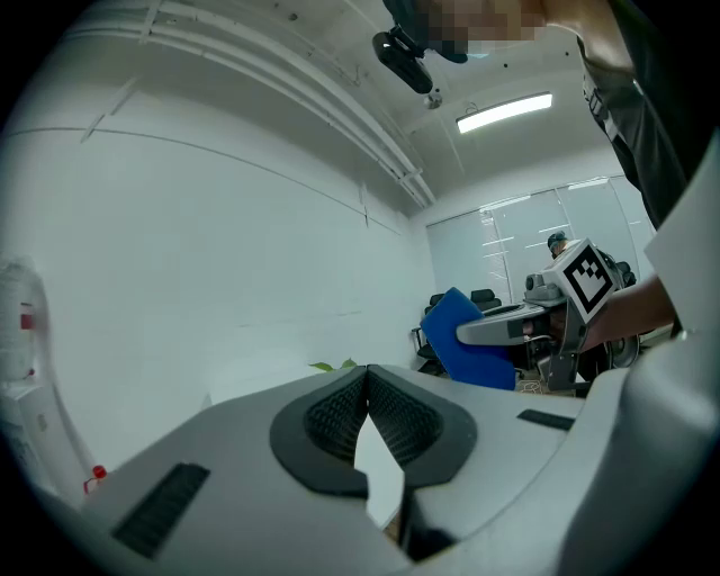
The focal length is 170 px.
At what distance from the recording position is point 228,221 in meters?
0.779

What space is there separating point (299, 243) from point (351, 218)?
658 millimetres

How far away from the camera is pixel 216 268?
71.8 cm

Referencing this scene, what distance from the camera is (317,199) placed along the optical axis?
1287 mm

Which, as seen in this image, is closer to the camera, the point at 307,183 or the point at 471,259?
the point at 307,183

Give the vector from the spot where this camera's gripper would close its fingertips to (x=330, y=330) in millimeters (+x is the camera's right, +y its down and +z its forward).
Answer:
(-231, 264, 1103)

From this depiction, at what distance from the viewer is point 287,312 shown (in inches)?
39.19

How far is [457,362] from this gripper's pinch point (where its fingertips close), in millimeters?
143

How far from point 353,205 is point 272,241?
97.6 cm

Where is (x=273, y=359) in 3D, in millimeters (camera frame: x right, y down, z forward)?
(-503, 422, 881)

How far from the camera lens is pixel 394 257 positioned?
2065mm

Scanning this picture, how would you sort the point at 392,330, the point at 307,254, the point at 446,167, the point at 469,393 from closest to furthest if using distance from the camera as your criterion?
the point at 469,393 < the point at 307,254 < the point at 392,330 < the point at 446,167

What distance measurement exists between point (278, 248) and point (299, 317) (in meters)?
0.468

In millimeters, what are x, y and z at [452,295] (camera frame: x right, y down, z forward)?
(123, 11, 211)

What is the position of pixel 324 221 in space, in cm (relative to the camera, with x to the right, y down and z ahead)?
(-29.3, -53.6, 131.4)

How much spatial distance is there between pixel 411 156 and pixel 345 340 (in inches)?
106.12

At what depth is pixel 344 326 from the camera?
52.04 inches

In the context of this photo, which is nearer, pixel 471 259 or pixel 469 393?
pixel 469 393

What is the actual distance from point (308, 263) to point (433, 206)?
2210mm

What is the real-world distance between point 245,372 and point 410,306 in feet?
6.344

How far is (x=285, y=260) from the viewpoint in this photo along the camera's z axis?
3.373ft

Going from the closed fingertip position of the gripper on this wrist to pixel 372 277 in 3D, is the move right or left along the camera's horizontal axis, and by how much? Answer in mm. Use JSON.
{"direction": "right", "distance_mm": 115}

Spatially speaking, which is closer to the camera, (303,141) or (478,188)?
(303,141)

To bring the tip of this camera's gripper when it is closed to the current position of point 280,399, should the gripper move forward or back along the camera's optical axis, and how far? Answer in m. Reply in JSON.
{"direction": "back", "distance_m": 0.043}

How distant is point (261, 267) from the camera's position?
909mm

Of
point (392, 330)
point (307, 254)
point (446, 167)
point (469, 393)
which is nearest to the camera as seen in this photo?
point (469, 393)

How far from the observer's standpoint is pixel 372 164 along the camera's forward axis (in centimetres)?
208.0
